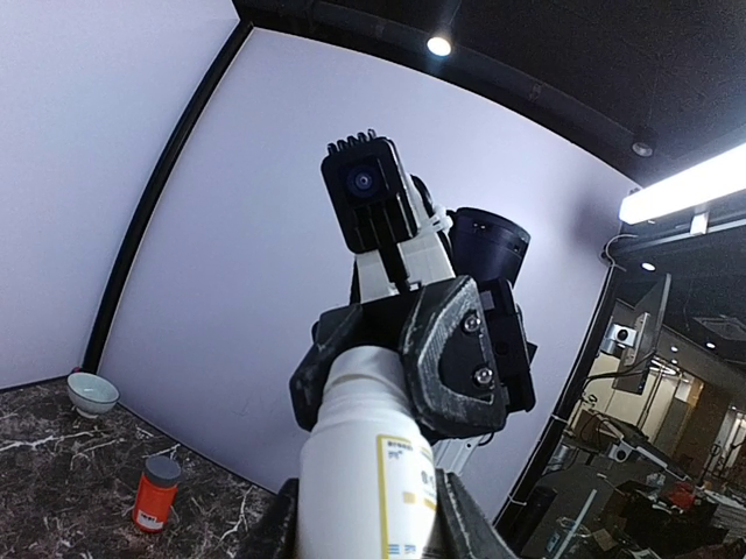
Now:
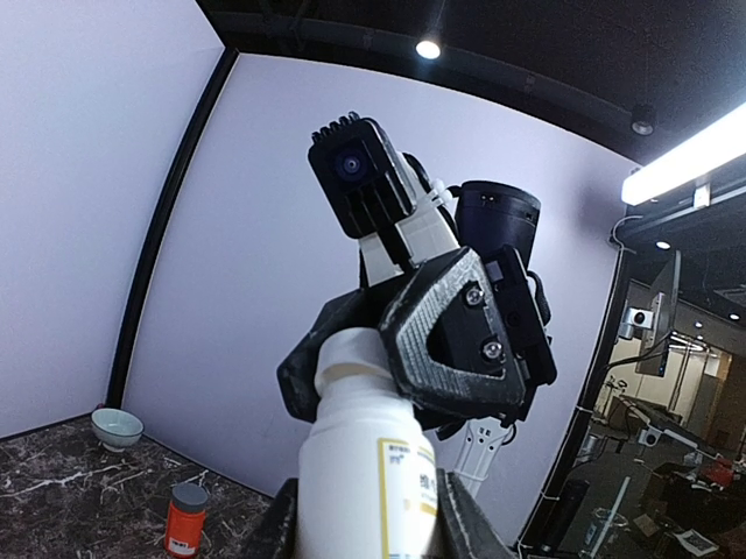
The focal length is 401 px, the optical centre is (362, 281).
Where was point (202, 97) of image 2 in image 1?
[211, 67]
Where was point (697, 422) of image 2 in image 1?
[663, 444]
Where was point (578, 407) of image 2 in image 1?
[554, 415]
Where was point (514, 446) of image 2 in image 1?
[490, 448]
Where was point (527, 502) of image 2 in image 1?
[495, 504]
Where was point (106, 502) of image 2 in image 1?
[76, 469]
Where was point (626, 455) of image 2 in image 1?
[595, 468]
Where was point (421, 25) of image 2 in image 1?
[434, 21]
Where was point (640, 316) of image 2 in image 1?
[623, 333]
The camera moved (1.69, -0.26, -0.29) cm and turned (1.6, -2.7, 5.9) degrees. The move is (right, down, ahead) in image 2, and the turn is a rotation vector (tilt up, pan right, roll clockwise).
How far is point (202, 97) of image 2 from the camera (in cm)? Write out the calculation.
Match in image 1: (211, 67)
Lens distortion: too large to triangulate
Estimated depth: about 85.6 cm
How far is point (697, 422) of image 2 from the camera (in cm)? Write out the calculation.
Match in image 1: (663, 444)
Lens distortion: too large to triangulate
Estimated depth: about 367.8 cm
